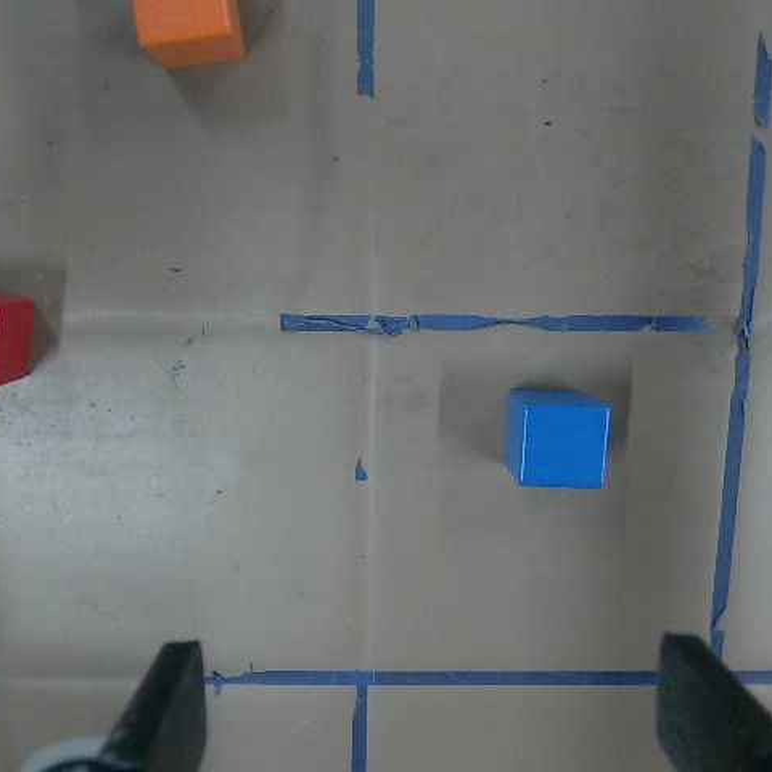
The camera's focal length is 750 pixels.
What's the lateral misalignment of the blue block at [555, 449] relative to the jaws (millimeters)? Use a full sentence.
The TCP must translate sideways to align with the blue block at [555, 449], by 91 millimetres to the right.
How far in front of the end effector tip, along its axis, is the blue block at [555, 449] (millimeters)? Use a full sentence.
Along where the gripper points, the separation between its tips and the blue block at [555, 449] is 264 millimetres.
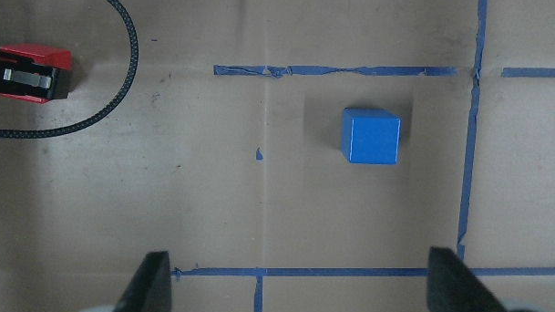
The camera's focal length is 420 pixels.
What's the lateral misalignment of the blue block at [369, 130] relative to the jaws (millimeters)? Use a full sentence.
The TCP must translate sideways to align with the blue block at [369, 130], by 91 millimetres to the right.
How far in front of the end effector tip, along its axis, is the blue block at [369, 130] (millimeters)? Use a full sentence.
Along where the gripper points, the separation between its tips and the blue block at [369, 130] is 263 millimetres.
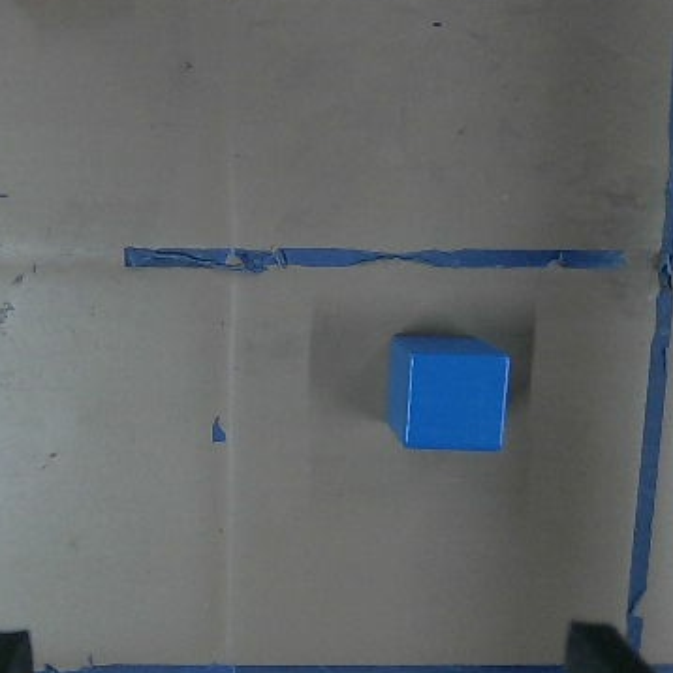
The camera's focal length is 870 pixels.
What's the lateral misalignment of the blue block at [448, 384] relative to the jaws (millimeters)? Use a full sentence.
The TCP must translate sideways to align with the blue block at [448, 384], by 92 millimetres to the right.
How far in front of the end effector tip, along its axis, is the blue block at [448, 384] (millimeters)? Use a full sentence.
Along where the gripper points, the separation between its tips and the blue block at [448, 384] is 263 millimetres.
